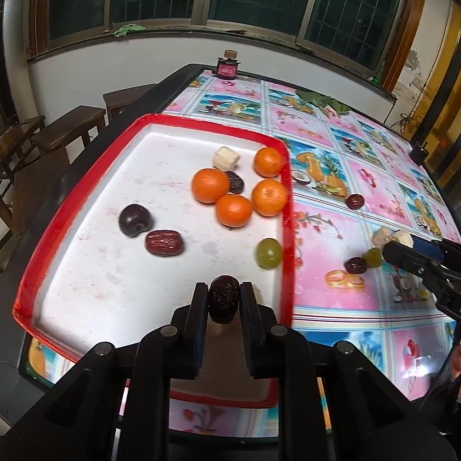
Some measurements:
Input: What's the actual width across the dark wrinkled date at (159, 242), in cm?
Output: 2 centimeters.
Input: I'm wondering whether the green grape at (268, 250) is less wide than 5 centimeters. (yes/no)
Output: Yes.
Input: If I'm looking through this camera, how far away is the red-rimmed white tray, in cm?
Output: 15 centimeters.
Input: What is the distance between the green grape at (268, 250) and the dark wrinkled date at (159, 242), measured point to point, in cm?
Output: 9 centimeters.
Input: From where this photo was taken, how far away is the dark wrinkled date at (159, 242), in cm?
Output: 17 centimeters.
